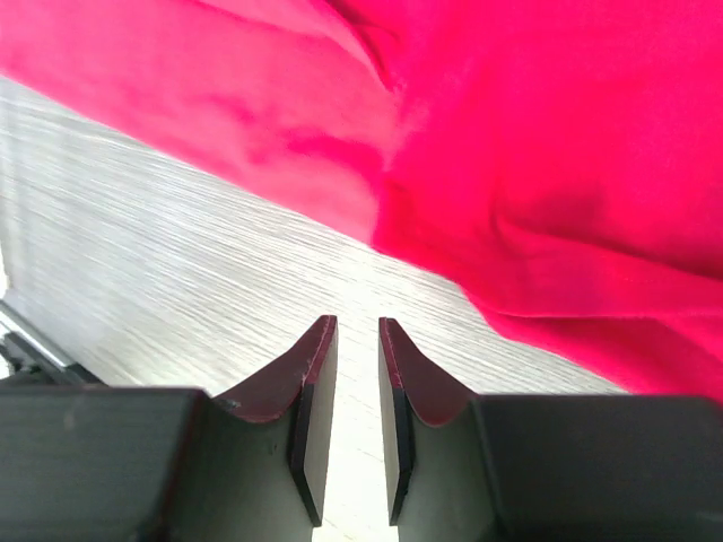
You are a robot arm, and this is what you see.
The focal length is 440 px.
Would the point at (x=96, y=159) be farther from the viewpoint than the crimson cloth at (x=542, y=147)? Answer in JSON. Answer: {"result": true}
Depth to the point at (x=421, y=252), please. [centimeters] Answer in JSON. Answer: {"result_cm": 19}
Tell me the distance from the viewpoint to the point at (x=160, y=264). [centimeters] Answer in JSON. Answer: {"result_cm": 31}
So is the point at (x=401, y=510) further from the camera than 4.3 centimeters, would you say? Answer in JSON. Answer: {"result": true}
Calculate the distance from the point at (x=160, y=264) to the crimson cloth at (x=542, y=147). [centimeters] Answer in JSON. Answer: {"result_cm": 26}
